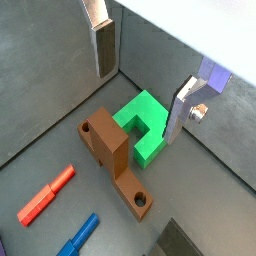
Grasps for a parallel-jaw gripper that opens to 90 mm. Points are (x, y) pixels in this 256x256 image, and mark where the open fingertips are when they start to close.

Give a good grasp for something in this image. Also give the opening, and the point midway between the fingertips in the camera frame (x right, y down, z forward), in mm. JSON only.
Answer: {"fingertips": [[89, 161], [126, 127]], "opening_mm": 75, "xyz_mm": [-25, 18, 251]}

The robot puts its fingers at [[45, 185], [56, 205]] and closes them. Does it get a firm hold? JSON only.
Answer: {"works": true}

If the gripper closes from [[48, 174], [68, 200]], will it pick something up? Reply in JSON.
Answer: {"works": true}

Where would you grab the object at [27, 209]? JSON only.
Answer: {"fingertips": [[45, 182], [57, 207]]}

